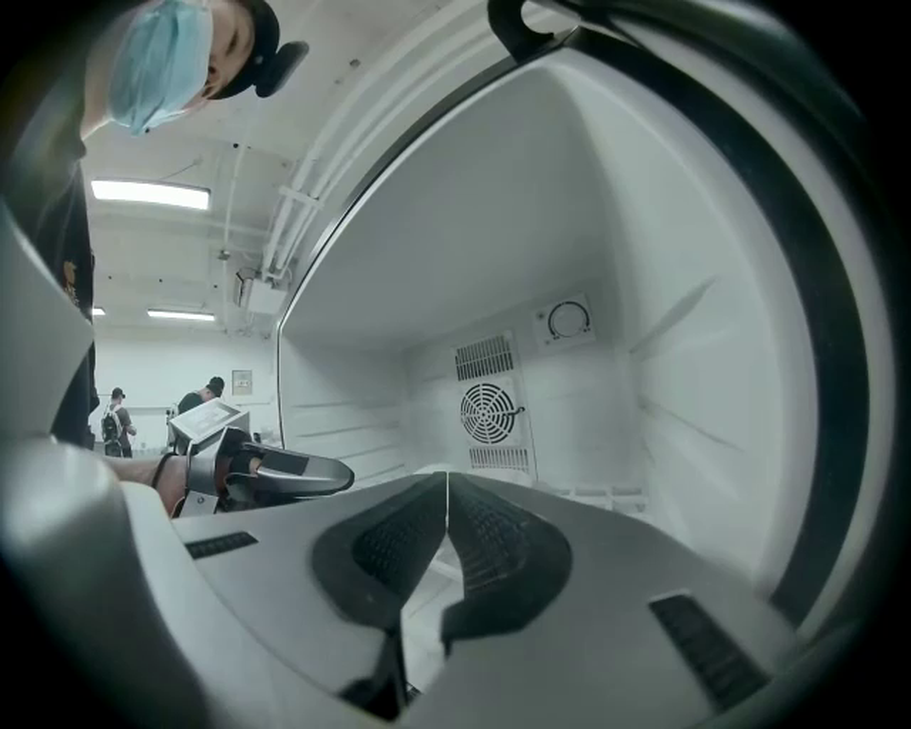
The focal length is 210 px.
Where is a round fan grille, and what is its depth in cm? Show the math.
Pixel: (493, 415)
Endpoints: (466, 392), (509, 435)
Span in the image = sqrt((509 - 466)**2 + (435 - 392)**2) = 61 px
Real span ~ 8.2 cm
Depth = focal length * real span / span in the image = 210 * 8.2 / 61 = 28.2 cm
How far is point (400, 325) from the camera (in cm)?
29.5
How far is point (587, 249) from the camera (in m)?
0.152
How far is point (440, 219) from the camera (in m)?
0.128
